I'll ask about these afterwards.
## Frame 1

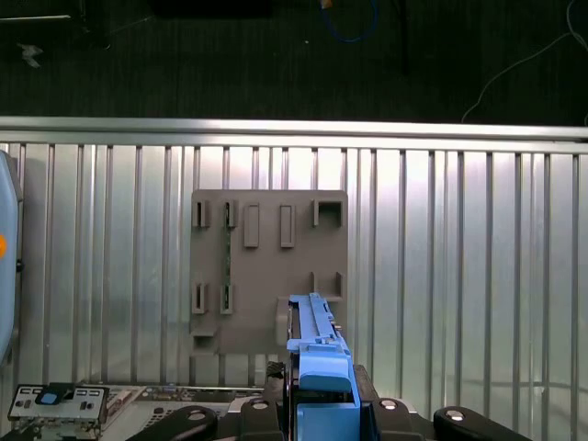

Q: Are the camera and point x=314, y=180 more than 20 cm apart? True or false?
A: True.
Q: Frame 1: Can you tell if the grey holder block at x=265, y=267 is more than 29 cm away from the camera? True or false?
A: True.
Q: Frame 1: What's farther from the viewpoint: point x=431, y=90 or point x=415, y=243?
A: The more distant is point x=431, y=90.
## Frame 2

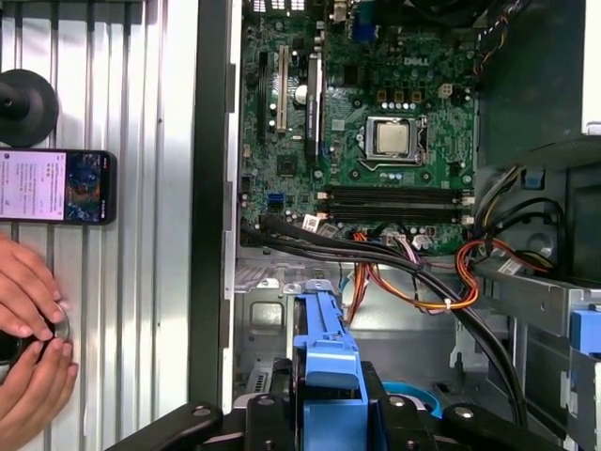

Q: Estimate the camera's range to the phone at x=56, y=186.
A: Maybe 39.1 cm.
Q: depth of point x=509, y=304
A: Maybe 31.6 cm.
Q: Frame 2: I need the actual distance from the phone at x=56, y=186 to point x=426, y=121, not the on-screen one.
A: Best guess: 39.7 cm.
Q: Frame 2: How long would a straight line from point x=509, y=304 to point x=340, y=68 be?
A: I'd say 28.0 cm.
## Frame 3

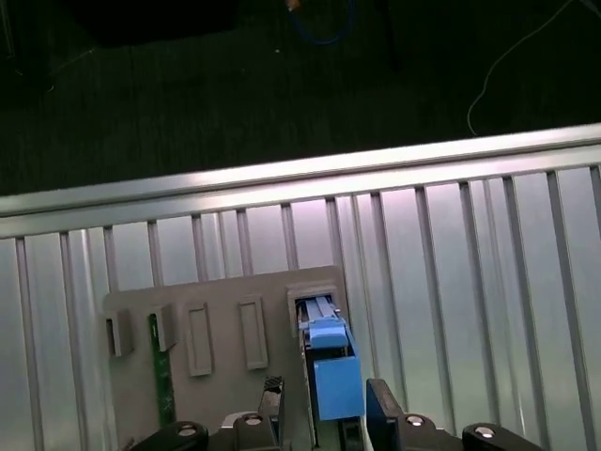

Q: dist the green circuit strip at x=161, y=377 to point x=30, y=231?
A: It's about 17.5 cm.
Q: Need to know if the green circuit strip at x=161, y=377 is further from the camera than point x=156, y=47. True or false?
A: False.
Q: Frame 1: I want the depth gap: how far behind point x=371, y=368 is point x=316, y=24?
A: Something like 83.8 cm.
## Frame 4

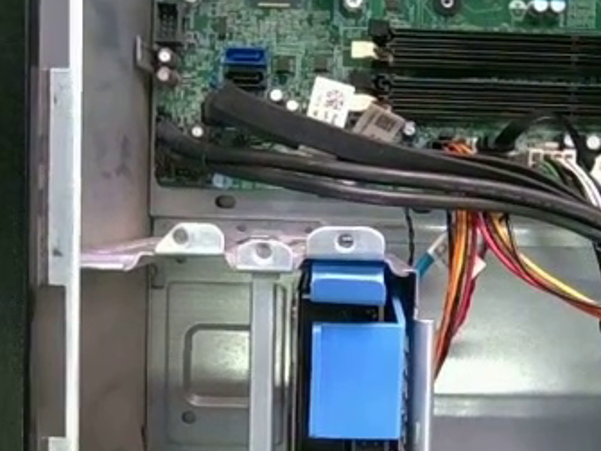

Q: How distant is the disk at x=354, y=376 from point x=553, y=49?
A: About 19.4 cm, straight-line.
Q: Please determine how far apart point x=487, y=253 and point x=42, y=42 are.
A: Close to 22.2 cm.
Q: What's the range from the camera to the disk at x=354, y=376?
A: Roughly 15.8 cm.
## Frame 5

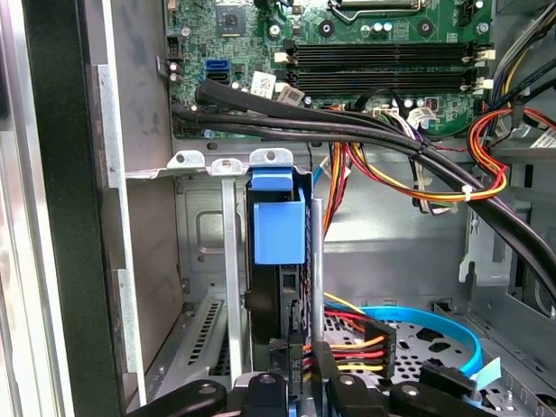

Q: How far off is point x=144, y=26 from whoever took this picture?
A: Its depth is about 23.4 cm.
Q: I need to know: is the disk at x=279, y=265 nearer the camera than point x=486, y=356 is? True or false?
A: True.
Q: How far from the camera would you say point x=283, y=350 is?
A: The camera is 15.7 cm from point x=283, y=350.
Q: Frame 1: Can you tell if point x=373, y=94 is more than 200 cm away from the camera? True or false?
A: False.
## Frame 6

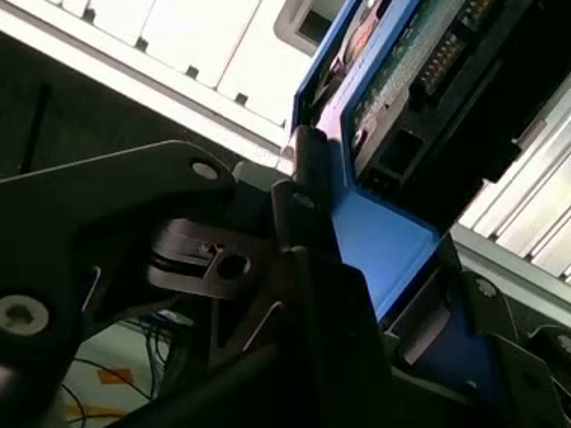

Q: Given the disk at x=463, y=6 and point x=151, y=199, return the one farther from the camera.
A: It would be the disk at x=463, y=6.
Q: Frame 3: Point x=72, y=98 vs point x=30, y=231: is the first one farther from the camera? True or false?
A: True.
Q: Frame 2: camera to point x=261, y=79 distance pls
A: I'd estimate 38.3 cm.
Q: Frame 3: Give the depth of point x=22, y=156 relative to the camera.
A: 113.4 cm.
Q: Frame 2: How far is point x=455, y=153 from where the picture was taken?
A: It's roughly 38.9 cm from the lens.
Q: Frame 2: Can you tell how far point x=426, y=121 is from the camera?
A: Depth: 38.6 cm.
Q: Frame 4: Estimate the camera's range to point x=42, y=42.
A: Maybe 14.9 cm.
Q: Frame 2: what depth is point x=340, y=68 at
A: The depth is 38.7 cm.
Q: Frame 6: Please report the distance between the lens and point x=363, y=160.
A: About 13.6 cm.
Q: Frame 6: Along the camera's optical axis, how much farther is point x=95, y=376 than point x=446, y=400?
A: Just about 142.4 cm.
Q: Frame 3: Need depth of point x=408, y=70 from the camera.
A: Maybe 114.8 cm.
